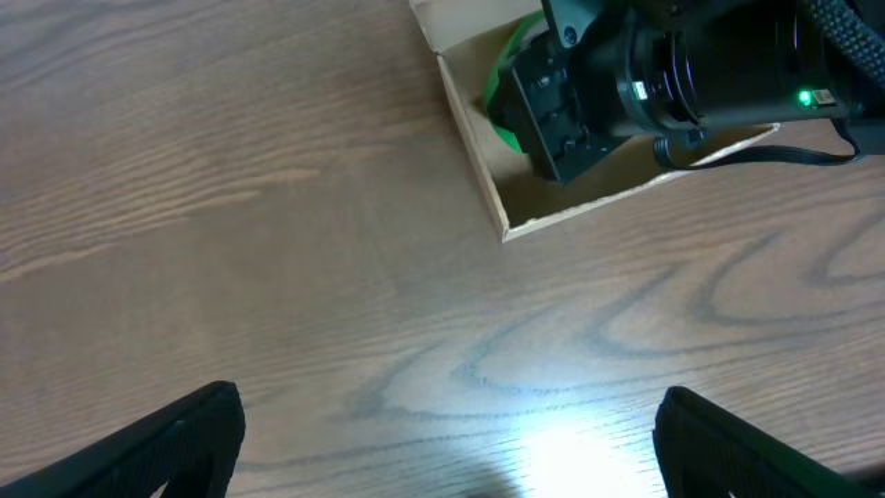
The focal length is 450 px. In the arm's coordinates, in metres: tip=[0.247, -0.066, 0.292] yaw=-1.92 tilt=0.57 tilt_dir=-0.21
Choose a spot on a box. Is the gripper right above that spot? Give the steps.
Box: pixel (452, 22)
Spot straight below the gripper: (474, 325)
Error right in the picture ≈ -0.014 m
Error up in the picture ≈ 0.226 m
Picture right, in the arm's axes = (cos(yaw), sin(yaw)) = (cos(-1.92), sin(-1.92)) = (-0.342, -0.940)
Picture up, in the arm's axes = (-sin(yaw), cos(yaw)) = (0.940, -0.342)
Move = error right × picture right + error up × picture up = -0.014 × (-0.342, -0.940) + 0.226 × (0.940, -0.342) = (0.217, -0.064) m
Goal = tip + move = (0.247, -0.066) + (0.217, -0.064) = (0.464, -0.130) m
Distance to move = √(0.217² + (-0.064)²) = 0.226 m
Lined up (within 0.02 m)? 0.226 ≥ 0.02, so no
